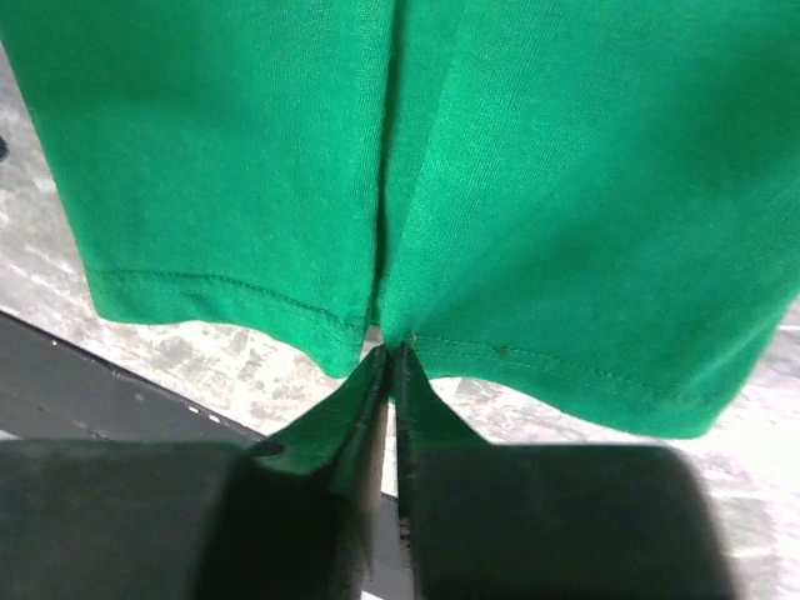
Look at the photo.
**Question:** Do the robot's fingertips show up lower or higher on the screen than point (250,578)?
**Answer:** higher

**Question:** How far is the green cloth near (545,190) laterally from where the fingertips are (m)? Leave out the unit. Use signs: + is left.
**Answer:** -0.039

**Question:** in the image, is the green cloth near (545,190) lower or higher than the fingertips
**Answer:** higher

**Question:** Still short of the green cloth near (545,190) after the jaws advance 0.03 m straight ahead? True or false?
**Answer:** false

